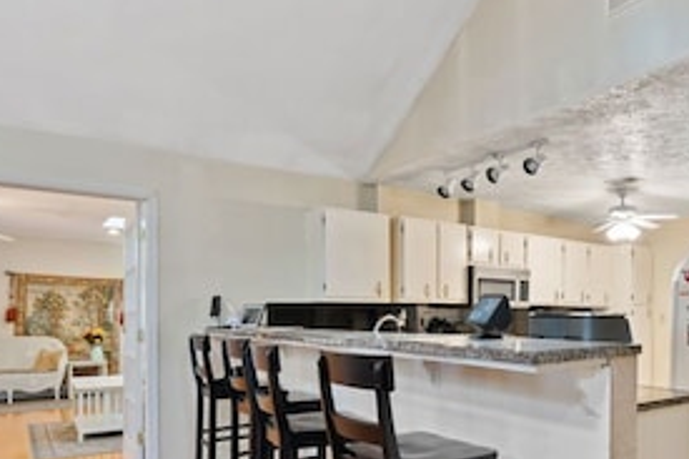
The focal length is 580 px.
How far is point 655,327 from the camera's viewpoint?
6193mm

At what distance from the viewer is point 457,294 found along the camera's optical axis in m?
5.11

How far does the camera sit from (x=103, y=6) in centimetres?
371

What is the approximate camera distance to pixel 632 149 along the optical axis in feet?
12.0

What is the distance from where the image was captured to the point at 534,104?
3.24 m

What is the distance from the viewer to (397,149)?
469cm

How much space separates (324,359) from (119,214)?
5.71 metres

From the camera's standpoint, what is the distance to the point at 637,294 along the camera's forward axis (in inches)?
240

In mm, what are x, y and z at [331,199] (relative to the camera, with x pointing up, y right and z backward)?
(217, -17, -5114)

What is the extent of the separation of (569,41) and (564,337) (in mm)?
1745

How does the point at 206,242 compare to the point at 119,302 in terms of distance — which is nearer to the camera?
the point at 206,242

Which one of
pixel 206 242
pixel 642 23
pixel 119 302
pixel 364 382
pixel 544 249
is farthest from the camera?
pixel 119 302

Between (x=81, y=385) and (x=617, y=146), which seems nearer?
(x=617, y=146)

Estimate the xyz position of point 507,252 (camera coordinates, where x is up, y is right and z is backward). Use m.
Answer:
(-0.22, 1.61, -5.42)

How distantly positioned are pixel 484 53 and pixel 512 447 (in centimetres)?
262

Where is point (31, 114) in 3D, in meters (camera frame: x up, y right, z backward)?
(0.63, -1.75, -4.30)

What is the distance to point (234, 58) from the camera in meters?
4.05

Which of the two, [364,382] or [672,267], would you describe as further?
[672,267]

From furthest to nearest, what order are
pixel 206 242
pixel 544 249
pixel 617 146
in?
1. pixel 544 249
2. pixel 206 242
3. pixel 617 146

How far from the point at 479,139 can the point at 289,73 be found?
1.30 metres

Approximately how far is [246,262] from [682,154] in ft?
10.9

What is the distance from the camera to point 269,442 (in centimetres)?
267

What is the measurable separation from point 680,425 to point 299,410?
5.56 ft
